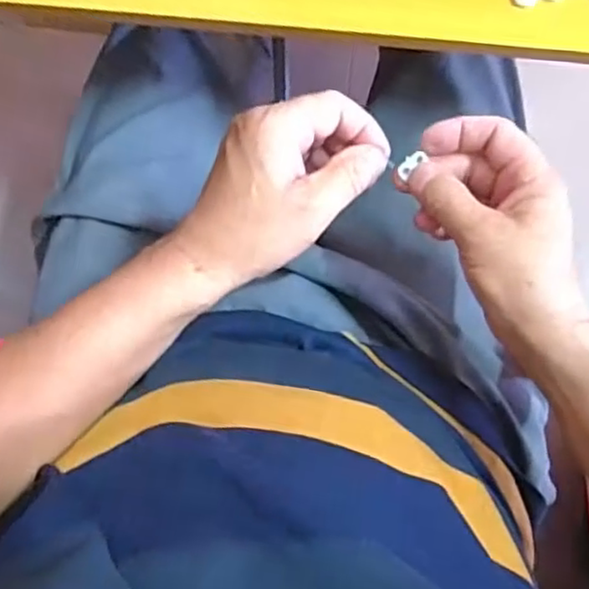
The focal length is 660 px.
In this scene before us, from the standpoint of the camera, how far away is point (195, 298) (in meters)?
0.348

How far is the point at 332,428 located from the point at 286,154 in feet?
0.465

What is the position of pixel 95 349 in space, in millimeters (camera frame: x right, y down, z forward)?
(-99, 27, 342)

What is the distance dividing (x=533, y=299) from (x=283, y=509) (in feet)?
0.536

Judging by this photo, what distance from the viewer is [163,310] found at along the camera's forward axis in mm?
347

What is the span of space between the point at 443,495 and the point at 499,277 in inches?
4.48

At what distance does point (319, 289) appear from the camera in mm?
458

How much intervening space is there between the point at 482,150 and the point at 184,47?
31.8cm

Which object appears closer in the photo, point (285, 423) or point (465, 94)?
point (285, 423)

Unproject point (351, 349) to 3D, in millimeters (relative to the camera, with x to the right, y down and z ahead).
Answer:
(38, 35, 427)

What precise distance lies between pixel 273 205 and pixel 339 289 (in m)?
0.131

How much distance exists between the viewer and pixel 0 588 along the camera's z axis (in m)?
0.261

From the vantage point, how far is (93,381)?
13.72 inches

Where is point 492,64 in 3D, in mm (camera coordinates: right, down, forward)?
(164, -190, 539)

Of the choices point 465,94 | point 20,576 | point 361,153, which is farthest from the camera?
point 465,94

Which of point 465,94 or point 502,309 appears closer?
point 502,309

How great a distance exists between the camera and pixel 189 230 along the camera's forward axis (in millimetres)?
350

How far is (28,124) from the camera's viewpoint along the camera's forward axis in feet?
3.198

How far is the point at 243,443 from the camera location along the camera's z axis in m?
0.311

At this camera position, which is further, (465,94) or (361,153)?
(465,94)

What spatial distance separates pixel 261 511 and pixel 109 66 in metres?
0.439

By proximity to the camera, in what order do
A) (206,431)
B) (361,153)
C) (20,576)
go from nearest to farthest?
(20,576) < (206,431) < (361,153)

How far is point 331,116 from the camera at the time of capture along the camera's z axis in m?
0.359
